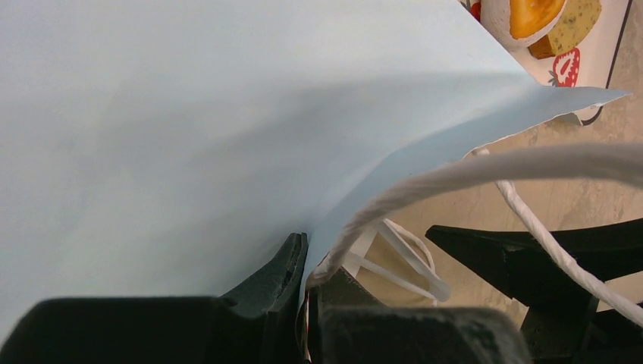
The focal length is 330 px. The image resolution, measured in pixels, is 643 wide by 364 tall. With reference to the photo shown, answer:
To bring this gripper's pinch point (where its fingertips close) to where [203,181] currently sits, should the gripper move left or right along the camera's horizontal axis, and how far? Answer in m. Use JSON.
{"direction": "left", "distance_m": 0.060}

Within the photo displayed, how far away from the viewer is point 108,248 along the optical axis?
0.176m

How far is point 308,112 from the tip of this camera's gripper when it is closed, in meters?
0.073

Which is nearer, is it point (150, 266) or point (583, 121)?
point (150, 266)

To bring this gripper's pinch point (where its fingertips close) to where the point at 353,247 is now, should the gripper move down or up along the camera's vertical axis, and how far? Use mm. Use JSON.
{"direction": "down", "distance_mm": 27}

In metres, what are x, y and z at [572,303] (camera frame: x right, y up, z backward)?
(0.133, -0.064, -0.174)

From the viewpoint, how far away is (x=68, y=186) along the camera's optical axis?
0.547ft

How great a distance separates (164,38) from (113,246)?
0.374 feet

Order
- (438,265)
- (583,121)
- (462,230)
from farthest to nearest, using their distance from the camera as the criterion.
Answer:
(583,121), (438,265), (462,230)

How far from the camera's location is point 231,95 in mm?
176

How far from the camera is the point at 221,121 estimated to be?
0.582 feet

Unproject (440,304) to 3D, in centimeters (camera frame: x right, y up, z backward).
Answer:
(11.0, -11.3, -31.0)

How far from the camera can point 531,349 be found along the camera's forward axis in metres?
0.179

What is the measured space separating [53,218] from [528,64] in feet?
1.390

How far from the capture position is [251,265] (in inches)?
7.79

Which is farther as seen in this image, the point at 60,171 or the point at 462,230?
the point at 462,230

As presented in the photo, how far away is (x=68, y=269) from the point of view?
6.75 inches

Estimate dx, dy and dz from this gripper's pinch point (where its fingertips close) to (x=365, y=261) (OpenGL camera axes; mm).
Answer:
(40, -39, -125)

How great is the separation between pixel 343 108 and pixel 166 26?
0.332 feet

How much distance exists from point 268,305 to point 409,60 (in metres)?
0.160

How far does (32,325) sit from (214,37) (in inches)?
6.66

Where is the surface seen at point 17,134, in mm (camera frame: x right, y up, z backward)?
(-151, 25, -158)

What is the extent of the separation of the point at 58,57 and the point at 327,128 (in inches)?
5.52

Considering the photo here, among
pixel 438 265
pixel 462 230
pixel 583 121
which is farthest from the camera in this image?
pixel 583 121

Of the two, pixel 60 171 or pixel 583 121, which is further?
pixel 583 121

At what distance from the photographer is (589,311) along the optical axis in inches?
6.40

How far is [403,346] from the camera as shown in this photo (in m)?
0.031
